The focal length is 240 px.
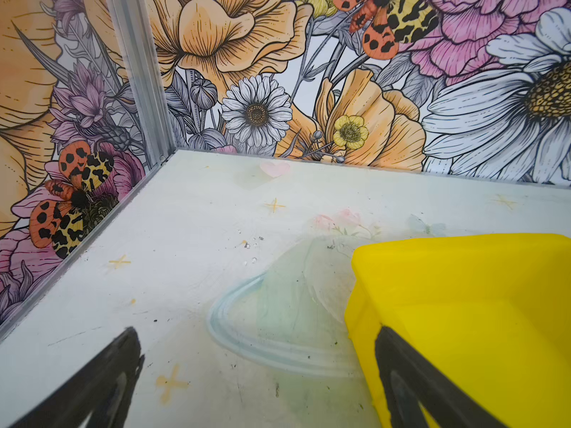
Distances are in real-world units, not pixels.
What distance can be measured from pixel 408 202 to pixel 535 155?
24.4cm

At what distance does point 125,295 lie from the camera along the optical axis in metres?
0.221

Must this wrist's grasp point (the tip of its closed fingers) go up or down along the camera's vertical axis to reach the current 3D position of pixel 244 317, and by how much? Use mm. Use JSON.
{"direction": "down", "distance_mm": 40}

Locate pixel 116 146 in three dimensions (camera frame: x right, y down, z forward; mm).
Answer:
(-274, -102, 360)

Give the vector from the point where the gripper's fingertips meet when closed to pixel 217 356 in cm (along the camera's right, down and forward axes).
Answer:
(-4.4, 5.9, 9.8)

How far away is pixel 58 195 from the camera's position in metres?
0.274

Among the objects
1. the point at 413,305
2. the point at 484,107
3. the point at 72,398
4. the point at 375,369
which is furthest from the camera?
the point at 484,107

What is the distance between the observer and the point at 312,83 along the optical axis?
1.295 feet

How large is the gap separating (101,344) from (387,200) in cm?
36.6

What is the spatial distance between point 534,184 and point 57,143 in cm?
72.6

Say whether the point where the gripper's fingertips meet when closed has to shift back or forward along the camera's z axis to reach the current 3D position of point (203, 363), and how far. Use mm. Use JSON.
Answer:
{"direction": "forward", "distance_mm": 93}

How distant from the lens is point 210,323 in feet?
0.692

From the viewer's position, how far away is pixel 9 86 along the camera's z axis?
20.7 centimetres

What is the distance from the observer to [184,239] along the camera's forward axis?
279 millimetres

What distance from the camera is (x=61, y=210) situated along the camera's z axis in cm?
28.1

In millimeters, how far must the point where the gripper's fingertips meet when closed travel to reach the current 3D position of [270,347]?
121

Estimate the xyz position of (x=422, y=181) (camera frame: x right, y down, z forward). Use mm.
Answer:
(214, -49, 407)

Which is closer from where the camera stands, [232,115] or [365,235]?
[365,235]

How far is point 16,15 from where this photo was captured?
20.6 cm

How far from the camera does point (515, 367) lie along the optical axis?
208mm

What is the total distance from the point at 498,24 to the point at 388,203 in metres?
0.249

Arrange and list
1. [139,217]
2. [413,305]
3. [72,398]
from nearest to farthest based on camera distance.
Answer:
[72,398] < [413,305] < [139,217]

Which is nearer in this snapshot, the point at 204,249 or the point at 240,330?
the point at 240,330

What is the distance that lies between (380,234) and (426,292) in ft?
0.315

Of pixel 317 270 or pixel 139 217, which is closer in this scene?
pixel 317 270

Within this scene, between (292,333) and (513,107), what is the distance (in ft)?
1.466

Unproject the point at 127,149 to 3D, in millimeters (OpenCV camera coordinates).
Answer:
(-274, -104, 387)
